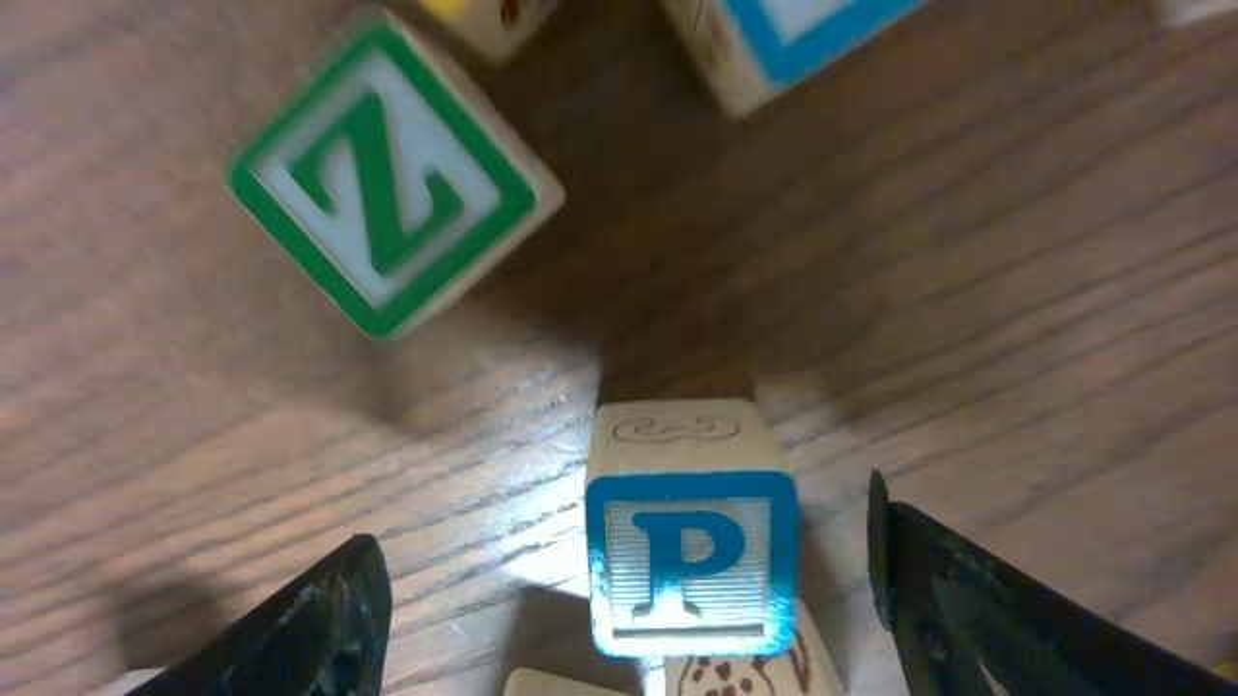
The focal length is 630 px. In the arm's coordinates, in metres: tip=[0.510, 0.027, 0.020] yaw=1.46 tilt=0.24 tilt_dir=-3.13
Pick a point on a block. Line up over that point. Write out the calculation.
Block: pixel (689, 484)
Going straight down, the gripper lands at: (611, 576)
Offset right in the picture ≈ 0.010 m
Offset up in the picture ≈ 0.017 m
Picture right, in the arm's axes = (cos(yaw), sin(yaw)) = (cos(1.46), sin(1.46)) = (0.111, 0.994)
Picture up, in the arm's axes = (-sin(yaw), cos(yaw)) = (-0.994, 0.111)
Move = offset right × picture right + offset up × picture up = 0.010 × (0.111, 0.994) + 0.017 × (-0.994, 0.111) = (-0.016, 0.012) m
New position = tip + move = (0.510, 0.027) + (-0.016, 0.012) = (0.494, 0.039) m
Distance to move = √((-0.016)² + 0.012²) = 0.02000 m
Lined up before the move (within 0.02 m)? 0.02000 ≥ 0.02, so no
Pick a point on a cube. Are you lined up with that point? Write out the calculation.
Cube: pixel (763, 41)
Going straight down, the gripper lands at: (611, 576)
Offset right in the picture ≈ 0.017 m
Offset up in the picture ≈ 0.073 m
Picture right, in the arm's axes = (cos(yaw), sin(yaw)) = (cos(1.46), sin(1.46)) = (0.111, 0.994)
Picture up, in the arm's axes = (-sin(yaw), cos(yaw)) = (-0.994, 0.111)
Move = offset right × picture right + offset up × picture up = 0.017 × (0.111, 0.994) + 0.073 × (-0.994, 0.111) = (-0.071, 0.025) m
New position = tip + move = (0.510, 0.027) + (-0.071, 0.025) = (0.439, 0.052) m
Distance to move = √((-0.071)² + 0.025²) = 0.075 m
Lined up (within 0.02 m)? 0.075 ≥ 0.02, so no
